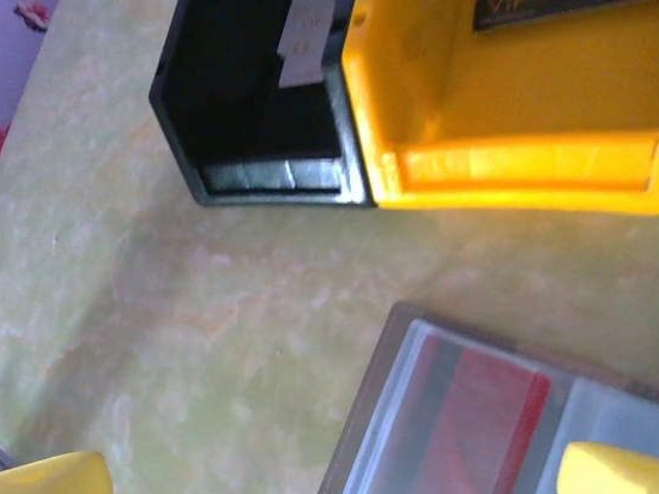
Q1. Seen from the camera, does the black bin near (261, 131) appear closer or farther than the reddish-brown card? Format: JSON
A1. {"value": "farther"}

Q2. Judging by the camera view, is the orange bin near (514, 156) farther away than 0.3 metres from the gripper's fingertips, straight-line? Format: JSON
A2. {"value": false}

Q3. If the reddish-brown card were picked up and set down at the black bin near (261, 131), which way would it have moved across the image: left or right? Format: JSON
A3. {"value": "left"}

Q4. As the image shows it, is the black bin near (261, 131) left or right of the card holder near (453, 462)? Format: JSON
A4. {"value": "left"}

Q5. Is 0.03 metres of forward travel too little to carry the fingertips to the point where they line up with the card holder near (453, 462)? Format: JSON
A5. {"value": true}

